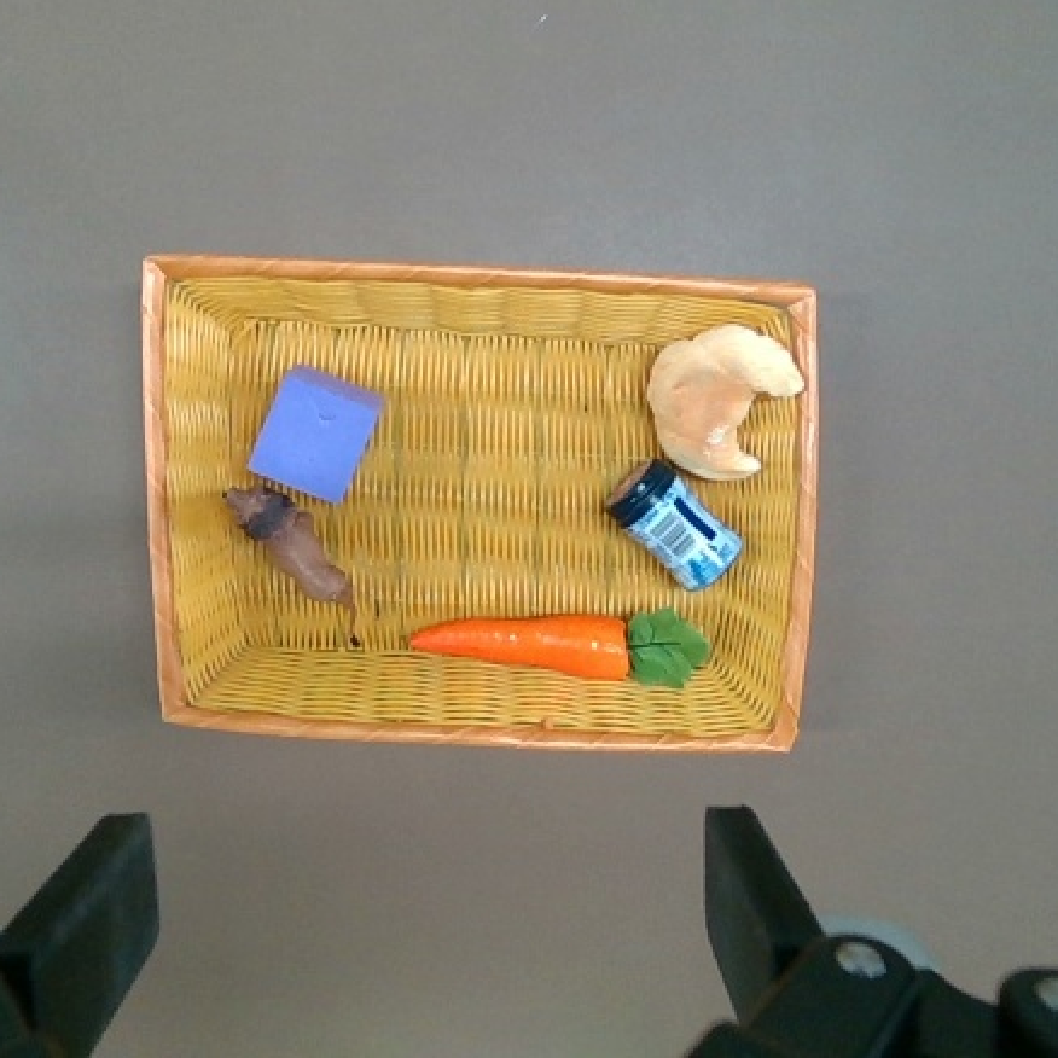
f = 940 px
> If you moved each item into the custom-cut foam slot meant for the other, which would drop in easily, the purple cube at x=322, y=419 or the yellow basket at x=508, y=370?
[A] the yellow basket [B] the purple cube
[B]
> When carrying the purple cube at x=322, y=419 past obstacles, does the arm need less clearance than with the yellow basket at x=508, y=370?
[A] yes [B] no
[A]
